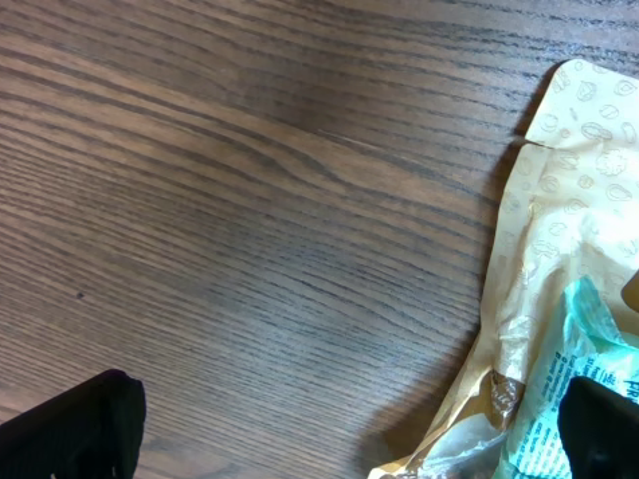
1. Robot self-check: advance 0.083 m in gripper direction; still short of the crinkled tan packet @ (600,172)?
No.
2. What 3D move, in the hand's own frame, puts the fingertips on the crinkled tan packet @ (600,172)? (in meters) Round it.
Shift 0.08 m right, 0.03 m up and 0.06 m forward.
